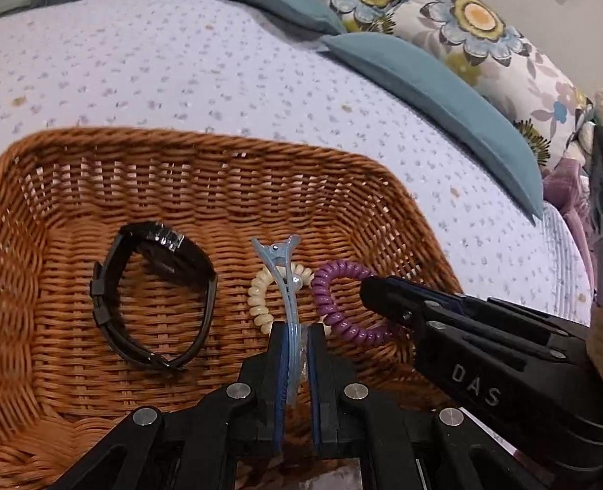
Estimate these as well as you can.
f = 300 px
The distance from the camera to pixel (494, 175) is 573 millimetres.
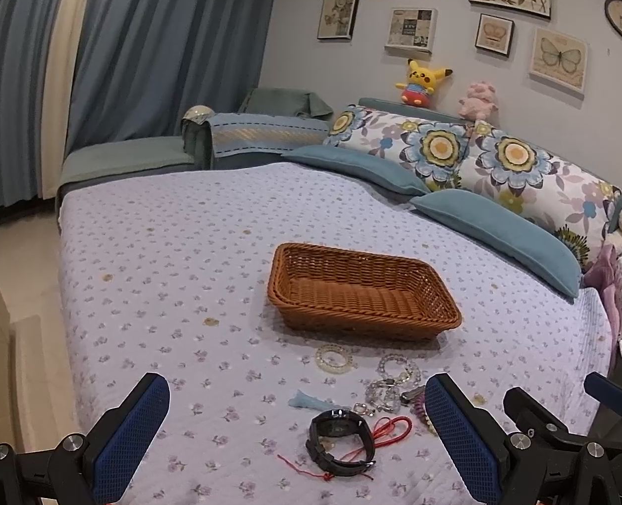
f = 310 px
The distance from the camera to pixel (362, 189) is 1109 millimetres.
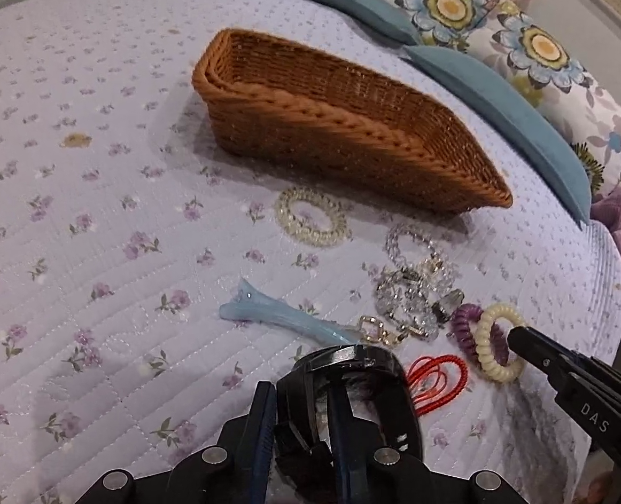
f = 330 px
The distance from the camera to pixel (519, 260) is 324 millimetres.
